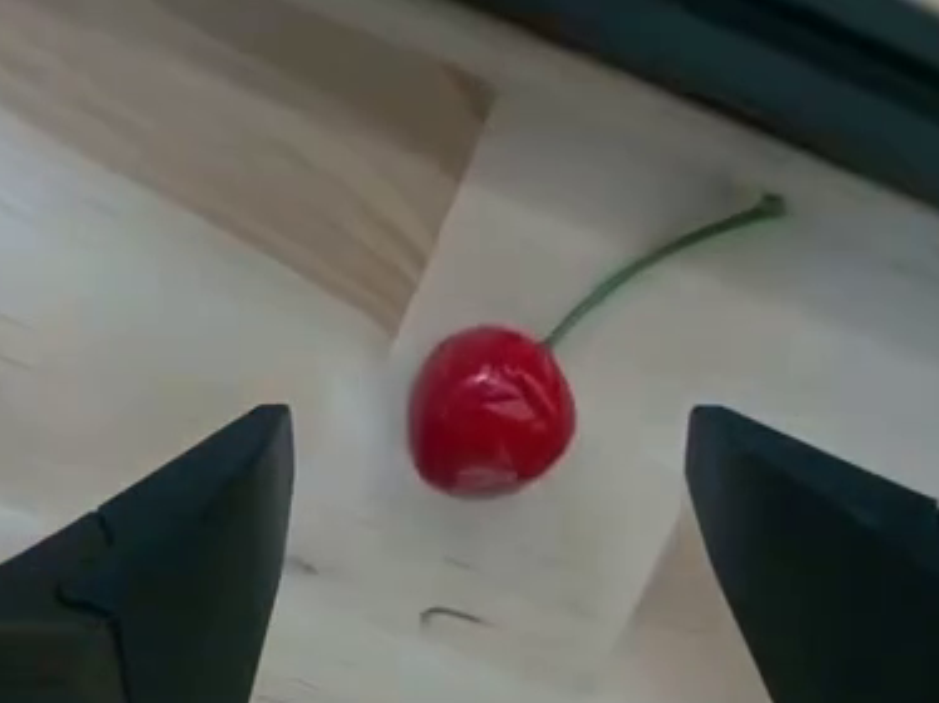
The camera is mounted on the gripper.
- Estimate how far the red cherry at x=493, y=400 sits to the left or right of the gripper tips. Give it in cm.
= 0.2 left
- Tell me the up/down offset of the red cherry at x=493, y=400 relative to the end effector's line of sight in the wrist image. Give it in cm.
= 0.2 up
